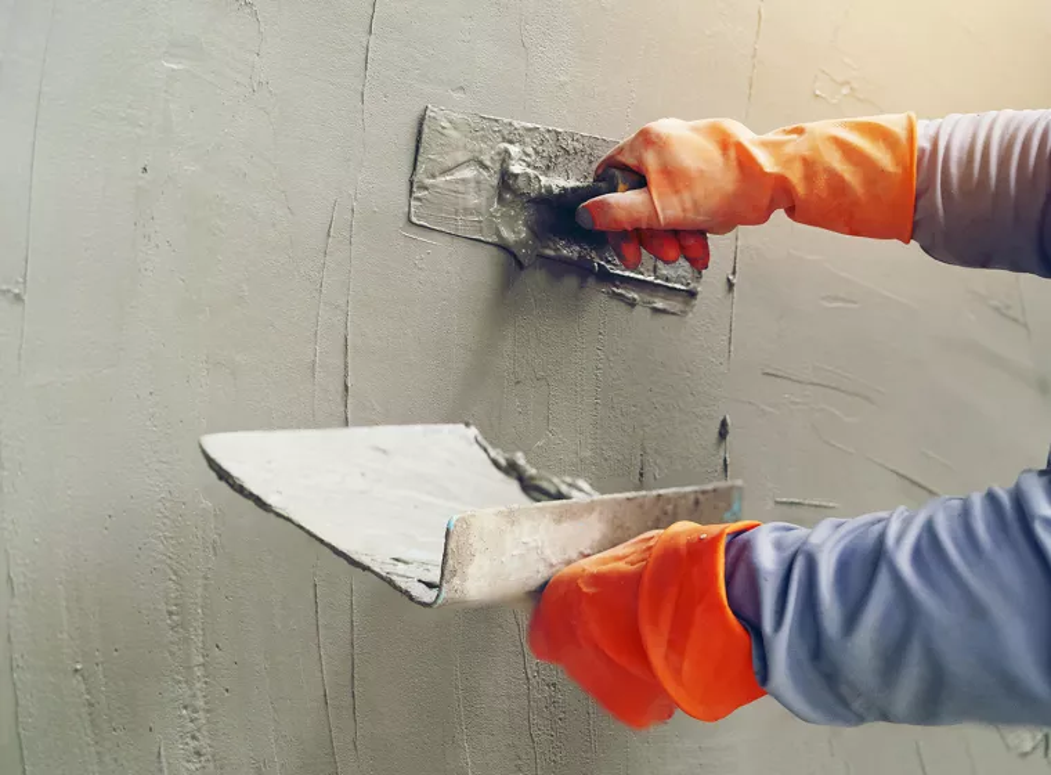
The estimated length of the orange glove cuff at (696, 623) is 12cm.
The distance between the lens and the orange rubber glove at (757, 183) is 78cm.
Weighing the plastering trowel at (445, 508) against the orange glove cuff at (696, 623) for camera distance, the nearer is the orange glove cuff.
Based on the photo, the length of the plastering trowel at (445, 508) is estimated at 34cm.
